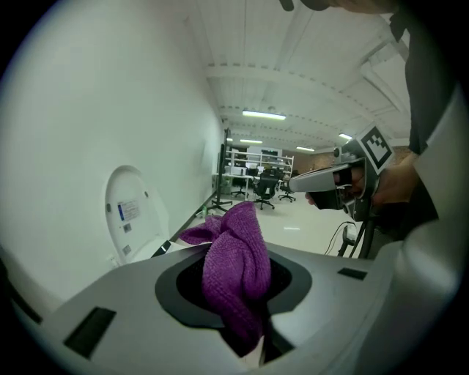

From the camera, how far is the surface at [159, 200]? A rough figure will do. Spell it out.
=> Sixty-seven centimetres.
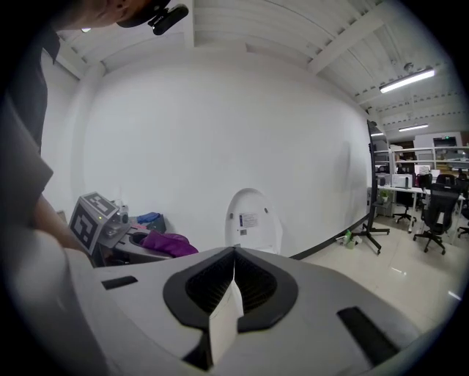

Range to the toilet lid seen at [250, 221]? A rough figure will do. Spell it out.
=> Eighty-one centimetres.
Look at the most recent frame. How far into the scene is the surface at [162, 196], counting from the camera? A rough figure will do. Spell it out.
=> Seventy-nine centimetres.
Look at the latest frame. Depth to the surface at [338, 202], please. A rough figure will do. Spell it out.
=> One hundred twenty-five centimetres.
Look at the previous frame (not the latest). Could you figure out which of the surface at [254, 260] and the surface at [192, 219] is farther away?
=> The surface at [192, 219].
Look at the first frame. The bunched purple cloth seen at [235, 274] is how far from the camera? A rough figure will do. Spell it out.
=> Six centimetres.
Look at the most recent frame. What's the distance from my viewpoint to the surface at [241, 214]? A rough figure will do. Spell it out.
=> Eighty centimetres.
